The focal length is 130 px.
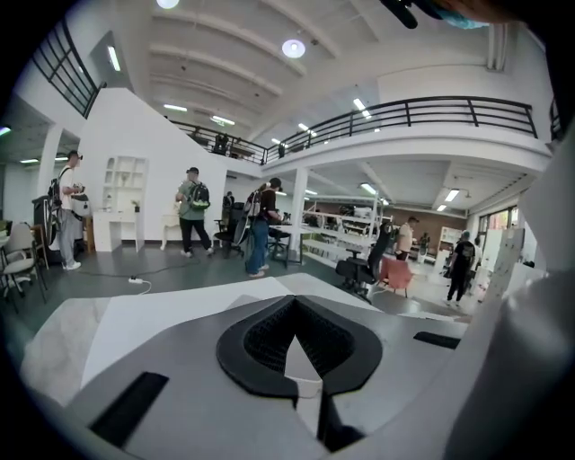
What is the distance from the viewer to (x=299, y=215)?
3.593m

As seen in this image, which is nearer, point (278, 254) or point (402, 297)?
point (402, 297)

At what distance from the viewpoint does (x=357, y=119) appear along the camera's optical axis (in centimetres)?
237.2

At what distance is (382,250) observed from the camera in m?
1.476

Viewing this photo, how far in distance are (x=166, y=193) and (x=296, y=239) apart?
337.7 centimetres

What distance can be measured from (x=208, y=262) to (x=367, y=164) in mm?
3990

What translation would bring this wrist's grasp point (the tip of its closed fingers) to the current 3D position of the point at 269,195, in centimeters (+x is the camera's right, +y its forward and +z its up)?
(-31.7, 180.3, 53.8)

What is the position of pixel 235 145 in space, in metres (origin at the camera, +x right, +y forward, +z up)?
(-2.199, 4.749, 3.381)

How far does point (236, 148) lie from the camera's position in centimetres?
452.4

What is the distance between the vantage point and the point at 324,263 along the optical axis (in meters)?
3.150

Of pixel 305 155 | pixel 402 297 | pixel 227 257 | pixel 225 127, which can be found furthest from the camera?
pixel 225 127

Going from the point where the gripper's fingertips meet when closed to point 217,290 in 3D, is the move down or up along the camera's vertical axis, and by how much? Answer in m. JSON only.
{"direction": "down", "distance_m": 0.201}

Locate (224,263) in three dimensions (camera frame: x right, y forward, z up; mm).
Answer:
(-1206, 2290, -634)

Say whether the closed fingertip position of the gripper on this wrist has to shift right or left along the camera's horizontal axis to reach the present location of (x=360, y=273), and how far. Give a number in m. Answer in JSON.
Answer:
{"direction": "right", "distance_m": 0.823}

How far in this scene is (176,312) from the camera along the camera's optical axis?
31.9 cm

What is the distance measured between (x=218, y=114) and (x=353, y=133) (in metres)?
6.420

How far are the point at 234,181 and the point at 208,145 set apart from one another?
1.729 m

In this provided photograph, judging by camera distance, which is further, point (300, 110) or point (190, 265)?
point (300, 110)

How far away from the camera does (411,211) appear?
467.9 centimetres

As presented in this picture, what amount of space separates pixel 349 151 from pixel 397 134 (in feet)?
3.125

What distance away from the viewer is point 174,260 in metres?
1.949

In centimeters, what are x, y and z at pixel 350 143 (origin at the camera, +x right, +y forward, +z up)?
(117.2, 226.4, 167.0)

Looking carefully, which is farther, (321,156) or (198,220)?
(321,156)

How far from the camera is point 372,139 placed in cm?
194.5

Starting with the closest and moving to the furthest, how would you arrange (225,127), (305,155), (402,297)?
(402,297) → (305,155) → (225,127)

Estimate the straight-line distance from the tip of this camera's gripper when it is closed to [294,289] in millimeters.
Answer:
536

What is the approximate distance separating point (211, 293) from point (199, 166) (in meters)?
3.412
